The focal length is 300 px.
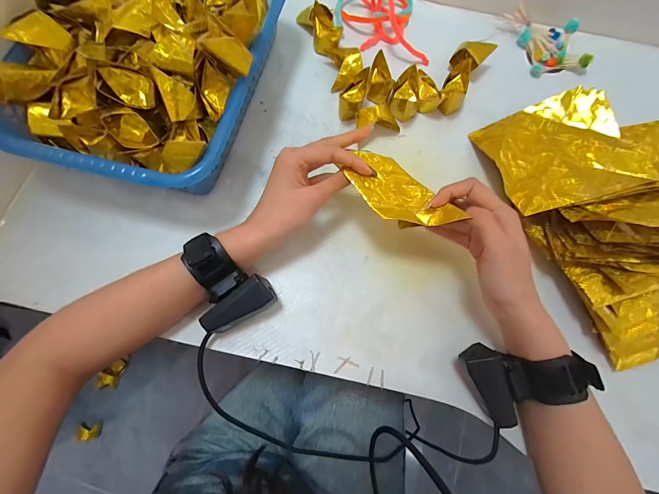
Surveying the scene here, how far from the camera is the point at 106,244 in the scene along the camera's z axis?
0.350m

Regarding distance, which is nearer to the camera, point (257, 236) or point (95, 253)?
point (257, 236)

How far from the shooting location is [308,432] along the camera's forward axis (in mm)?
425

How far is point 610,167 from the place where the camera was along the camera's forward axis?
33.0cm

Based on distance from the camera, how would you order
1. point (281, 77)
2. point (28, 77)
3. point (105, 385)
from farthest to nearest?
point (105, 385), point (281, 77), point (28, 77)

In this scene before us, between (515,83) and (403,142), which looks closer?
(403,142)

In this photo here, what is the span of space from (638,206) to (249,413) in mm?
535

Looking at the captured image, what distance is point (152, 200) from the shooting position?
1.184ft

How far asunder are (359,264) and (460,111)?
26.2cm

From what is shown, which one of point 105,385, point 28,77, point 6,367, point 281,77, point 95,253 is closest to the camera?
point 6,367

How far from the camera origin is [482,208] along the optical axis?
264 millimetres

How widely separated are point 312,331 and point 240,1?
352mm

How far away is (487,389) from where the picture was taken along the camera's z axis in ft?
0.909

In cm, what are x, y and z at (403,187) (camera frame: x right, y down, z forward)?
(7.3, -5.8, 29.9)

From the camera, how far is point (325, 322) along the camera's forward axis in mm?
324

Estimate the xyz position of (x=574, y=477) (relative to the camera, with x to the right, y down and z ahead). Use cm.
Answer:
(20.2, 19.0, 25.1)

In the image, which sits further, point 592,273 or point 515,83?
point 515,83

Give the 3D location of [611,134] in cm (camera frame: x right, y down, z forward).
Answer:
(32.8, -13.0, 35.4)

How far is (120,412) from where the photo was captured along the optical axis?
897mm

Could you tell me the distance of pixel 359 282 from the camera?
1.113ft

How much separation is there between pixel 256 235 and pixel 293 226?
0.118ft

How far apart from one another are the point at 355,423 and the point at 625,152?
46.0cm

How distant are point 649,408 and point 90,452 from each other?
1233mm
